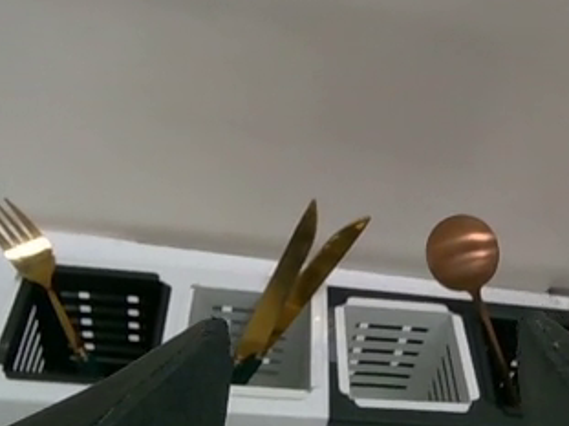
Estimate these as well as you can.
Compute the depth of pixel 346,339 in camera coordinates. about 48.4 centimeters
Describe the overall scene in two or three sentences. Several slotted black, white and grey bins stand in a row in front of a plain pale wall. Metallic cutlery sticks up out of some of them, while one white bin looks empty. Dark gripper parts show at the bottom of the view.
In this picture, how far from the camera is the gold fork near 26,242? about 45.3 centimeters
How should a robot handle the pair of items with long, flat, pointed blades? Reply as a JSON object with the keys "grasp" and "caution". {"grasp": "close the gripper across the flat sides of one blade and lift it up out of the bin", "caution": "the two lie close together, so avoid catching both, and keep the edges and tips away from people"}
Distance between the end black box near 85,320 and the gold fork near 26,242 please about 6.4 centimeters
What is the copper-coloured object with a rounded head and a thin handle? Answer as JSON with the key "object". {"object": "spoon"}
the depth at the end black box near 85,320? about 48.2 centimeters
